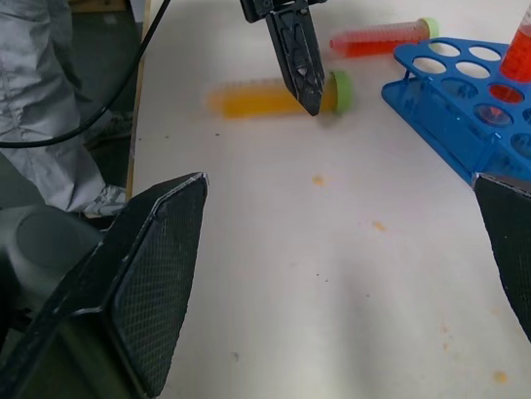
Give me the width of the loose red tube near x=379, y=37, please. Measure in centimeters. ~2.7 cm
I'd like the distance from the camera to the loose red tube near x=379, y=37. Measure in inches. ~14.6 in
